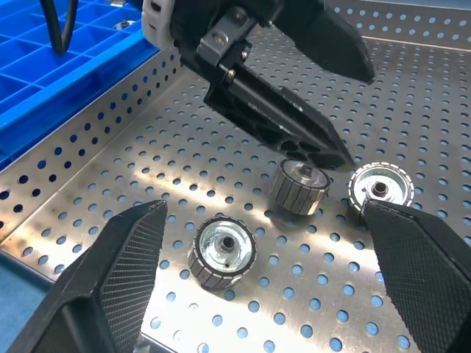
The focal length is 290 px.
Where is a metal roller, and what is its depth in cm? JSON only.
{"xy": [299, 187], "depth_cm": 18.4}
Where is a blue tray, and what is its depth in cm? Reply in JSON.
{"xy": [45, 93], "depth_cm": 22.3}
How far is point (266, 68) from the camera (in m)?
0.357
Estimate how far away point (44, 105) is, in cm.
22.2
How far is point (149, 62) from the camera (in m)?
0.297
